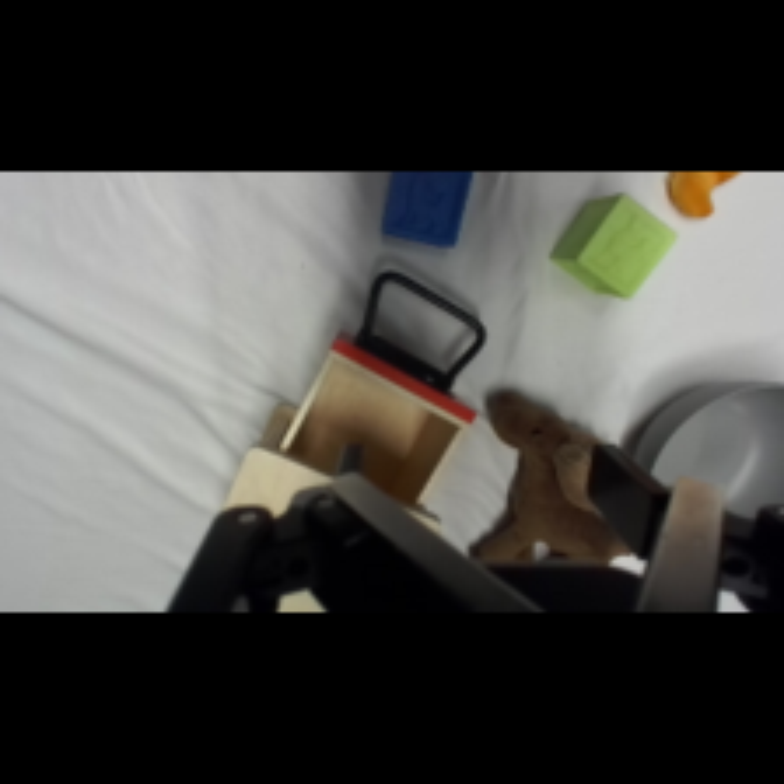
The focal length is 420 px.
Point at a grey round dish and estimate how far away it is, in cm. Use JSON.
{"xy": [719, 439], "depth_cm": 42.1}
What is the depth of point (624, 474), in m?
0.127
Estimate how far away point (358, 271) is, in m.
0.364
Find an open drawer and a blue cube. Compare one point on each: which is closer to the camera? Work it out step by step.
Open drawer: at (376, 435), depth ≈ 39.9 cm
Blue cube: at (428, 204), depth ≈ 30.2 cm
Depths: 30.2 < 39.9
Closer to the camera: blue cube
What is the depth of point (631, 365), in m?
0.401
